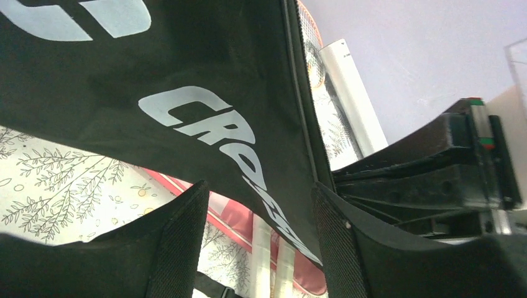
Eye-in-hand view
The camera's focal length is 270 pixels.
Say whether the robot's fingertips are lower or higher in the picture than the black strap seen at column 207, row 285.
The robot's fingertips are higher in the picture.
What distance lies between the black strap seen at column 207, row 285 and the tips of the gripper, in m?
Distance is 0.245m.
